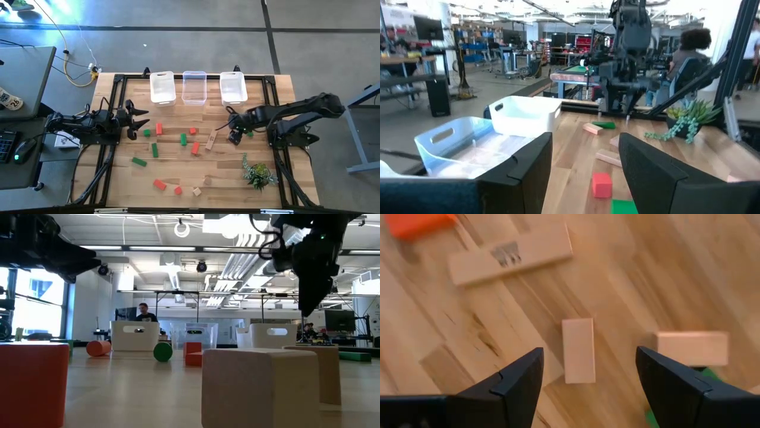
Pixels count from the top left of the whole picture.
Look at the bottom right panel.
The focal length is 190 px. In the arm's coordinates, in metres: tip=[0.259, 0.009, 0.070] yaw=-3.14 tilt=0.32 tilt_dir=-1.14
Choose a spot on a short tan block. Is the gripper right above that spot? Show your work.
Short tan block: pixel (579, 350)
Going straight down, the gripper lands at: (595, 334)
Error right in the image ≈ -0.015 m
Error up in the image ≈ -0.017 m
Image right, in the arm's axes = (cos(yaw), sin(yaw)) = (cos(-3.14), sin(-3.14)) = (-1.000, -0.002)
Image up, in the arm's axes = (-sin(yaw), cos(yaw)) = (0.002, -1.000)
Move = error right × image right + error up × image up = -0.015 × (-1.000, -0.002) + (-0.017) × (0.002, -1.000) = (0.015, 0.017) m
Target = tip + move = (0.259, 0.009) + (0.015, 0.017) = (0.274, 0.026) m
Distance to move = √(0.015² + 0.017²) = 0.023 m
Lined up (within 0.02 m)? 0.023 ≥ 0.02, so no
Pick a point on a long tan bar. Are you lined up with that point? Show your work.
Long tan bar: pixel (509, 254)
Going straight down, the gripper lands at: (595, 334)
Error right in the image ≈ -0.085 m
Error up in the image ≈ 0.078 m
Image right, in the arm's axes = (cos(yaw), sin(yaw)) = (cos(-3.14), sin(-3.14)) = (-1.000, -0.002)
Image up, in the arm's axes = (-sin(yaw), cos(yaw)) = (0.002, -1.000)
Move = error right × image right + error up × image up = -0.085 × (-1.000, -0.002) + 0.078 × (0.002, -1.000) = (0.085, -0.078) m
Target = tip + move = (0.259, 0.009) + (0.085, -0.078) = (0.344, -0.069) m
Distance to move = √(0.085² + (-0.078)²) = 0.115 m
Lined up (within 0.02 m)? 0.115 ≥ 0.02, so no
